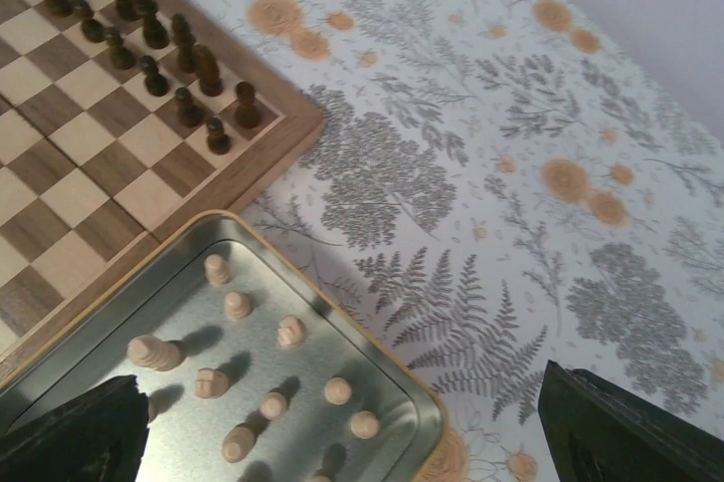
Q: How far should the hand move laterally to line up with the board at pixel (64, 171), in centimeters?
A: left 18.3 cm
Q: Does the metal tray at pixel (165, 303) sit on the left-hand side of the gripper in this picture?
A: yep
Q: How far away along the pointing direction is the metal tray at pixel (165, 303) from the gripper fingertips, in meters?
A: 0.156 m
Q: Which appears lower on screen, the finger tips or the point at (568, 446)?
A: the point at (568, 446)
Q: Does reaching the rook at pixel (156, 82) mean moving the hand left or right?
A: left
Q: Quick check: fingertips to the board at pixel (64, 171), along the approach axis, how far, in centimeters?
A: 18.8 cm
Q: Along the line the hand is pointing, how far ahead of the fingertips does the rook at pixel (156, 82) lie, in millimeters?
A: 235 mm
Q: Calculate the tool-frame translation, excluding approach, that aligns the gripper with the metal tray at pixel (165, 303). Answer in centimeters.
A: left 12.0 cm, then down 8.0 cm
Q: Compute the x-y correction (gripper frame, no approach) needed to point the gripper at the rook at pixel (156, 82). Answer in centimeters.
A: left 13.6 cm, then up 4.6 cm
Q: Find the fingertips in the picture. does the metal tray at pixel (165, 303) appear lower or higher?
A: higher
